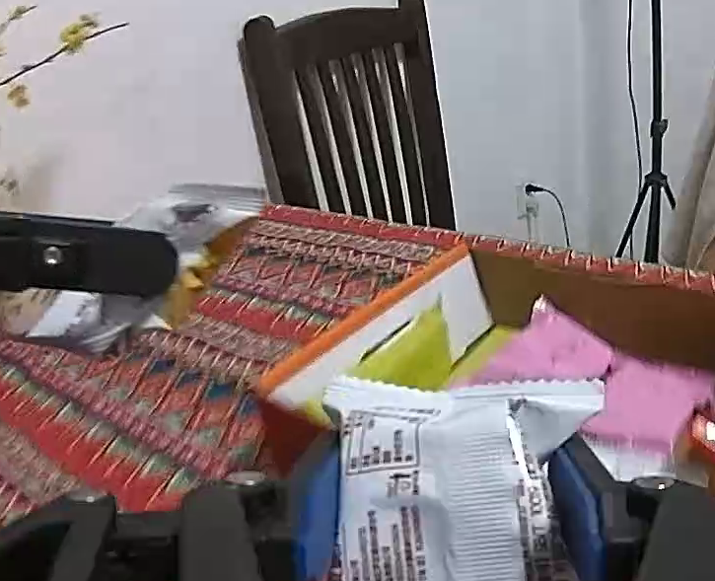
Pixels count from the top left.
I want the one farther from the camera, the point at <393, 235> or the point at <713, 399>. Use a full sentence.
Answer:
Between the point at <713, 399> and the point at <393, 235>, the one that lies farther from the camera is the point at <393, 235>.
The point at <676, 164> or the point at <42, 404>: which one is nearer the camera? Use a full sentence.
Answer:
In the comparison between the point at <676, 164> and the point at <42, 404>, the closer to the camera is the point at <42, 404>.
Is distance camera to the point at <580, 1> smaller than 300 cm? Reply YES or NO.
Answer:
YES
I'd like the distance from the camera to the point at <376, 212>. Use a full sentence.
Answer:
The range from the camera to the point at <376, 212> is 120.4 cm.
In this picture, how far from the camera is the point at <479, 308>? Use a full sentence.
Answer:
Judging by eye, the point at <479, 308> is 53.9 cm from the camera.
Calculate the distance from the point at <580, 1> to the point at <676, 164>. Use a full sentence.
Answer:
The distance separating the point at <580, 1> and the point at <676, 164> is roughly 50.4 cm.
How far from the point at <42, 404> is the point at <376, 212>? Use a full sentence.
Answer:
The segment joining the point at <376, 212> and the point at <42, 404> has a length of 75.5 cm.
